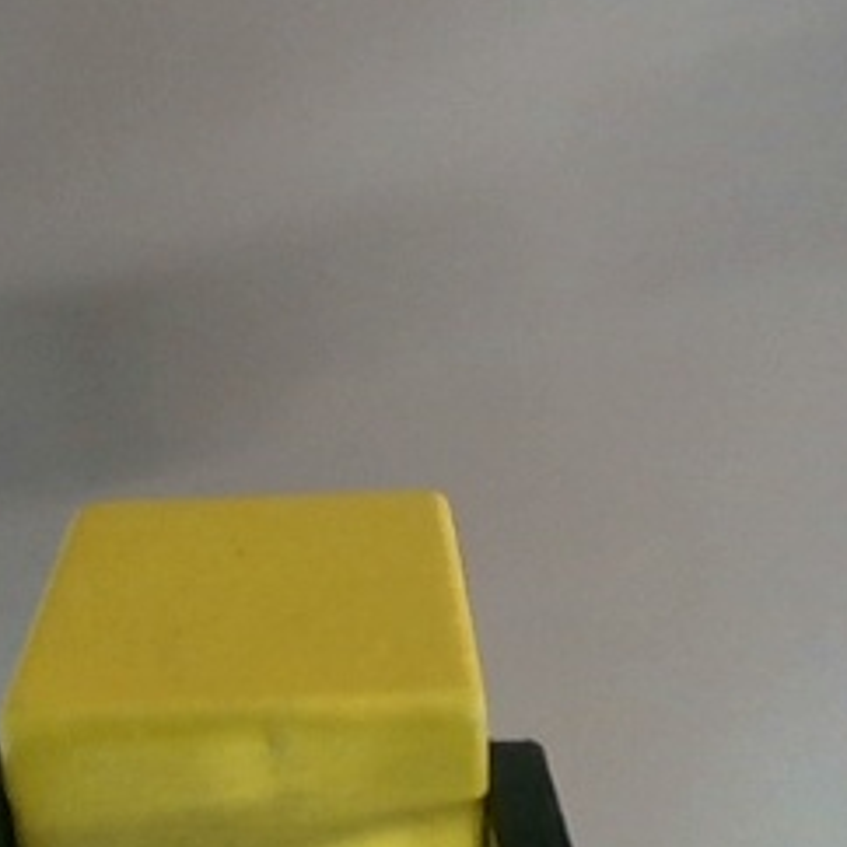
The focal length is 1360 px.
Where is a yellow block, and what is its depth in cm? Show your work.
Position in the image: (246, 754)
Opposite edges: (13, 794), (486, 778)
Span in pixels = sqrt((486 - 13)**2 + (794 - 778)**2) = 473 px
True span ~ 4.9 cm
Depth = focal length * true span / span in pixels = 1360 * 4.9 / 473 = 14.1 cm
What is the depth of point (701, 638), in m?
0.369
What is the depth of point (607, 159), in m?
0.297
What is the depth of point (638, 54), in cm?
28.5
